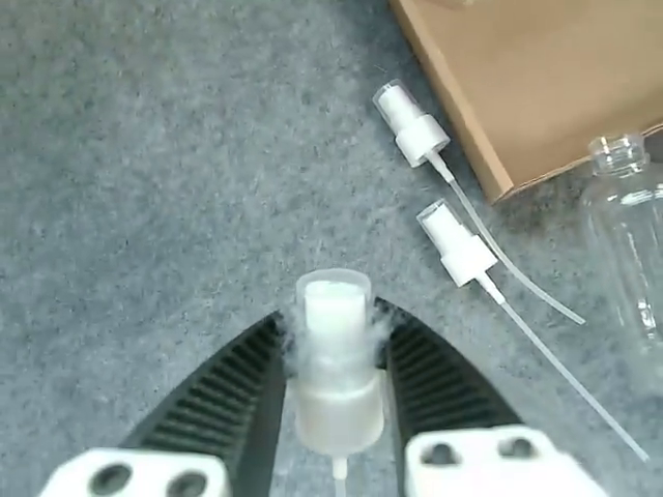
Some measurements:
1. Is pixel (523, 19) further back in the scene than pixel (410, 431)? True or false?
true
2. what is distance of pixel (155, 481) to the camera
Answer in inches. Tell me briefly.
Depth: 2.9 inches.
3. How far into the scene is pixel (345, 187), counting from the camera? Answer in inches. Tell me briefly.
9.9 inches or so.
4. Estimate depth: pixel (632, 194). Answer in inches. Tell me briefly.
Roughly 7.2 inches from the viewpoint.
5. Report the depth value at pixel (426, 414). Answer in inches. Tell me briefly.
That's 3.6 inches.
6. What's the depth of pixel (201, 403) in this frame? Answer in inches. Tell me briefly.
Around 3.7 inches.
